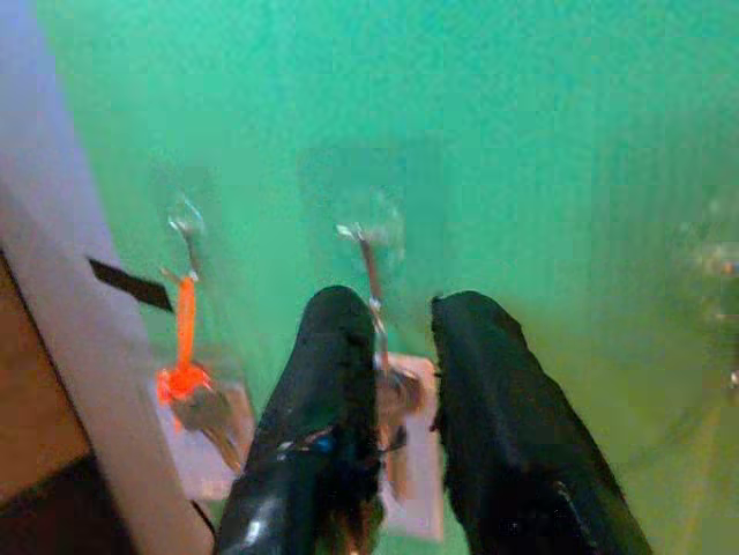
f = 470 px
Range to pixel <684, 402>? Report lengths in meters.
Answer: 0.097 meters, roughly.
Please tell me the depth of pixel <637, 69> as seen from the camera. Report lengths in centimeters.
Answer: I'd say 8.1 centimeters.
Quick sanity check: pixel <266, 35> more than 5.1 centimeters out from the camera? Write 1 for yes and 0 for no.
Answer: 1
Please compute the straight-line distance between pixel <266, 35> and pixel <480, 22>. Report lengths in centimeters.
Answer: The distance is about 6.2 centimeters.
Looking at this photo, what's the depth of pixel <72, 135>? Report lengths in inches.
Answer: It's roughly 9.5 inches from the lens.
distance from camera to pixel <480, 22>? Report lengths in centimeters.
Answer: That's 9.1 centimeters.
